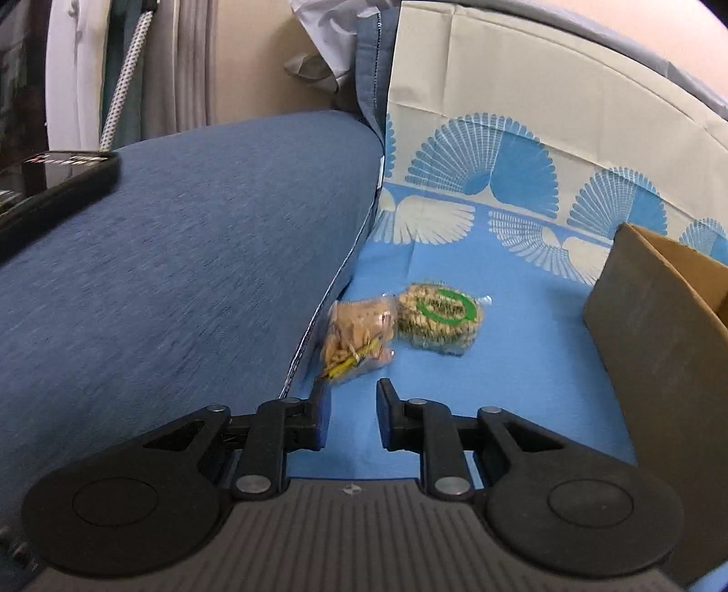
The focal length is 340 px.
Give an estimate of the distance between the tan biscuit bag @ (356, 332) and point (511, 95). Give it in centimetres.
51 centimetres.
is the tan biscuit bag @ (356, 332) closer than 10 centimetres to the camera
(Y/N)
N.
Estimate how far from the lens point (91, 402) is. Give it in centimetres.
7 centimetres.
Guess how far point (235, 358) is from the lens. Give it in centimetres.
13 centimetres.
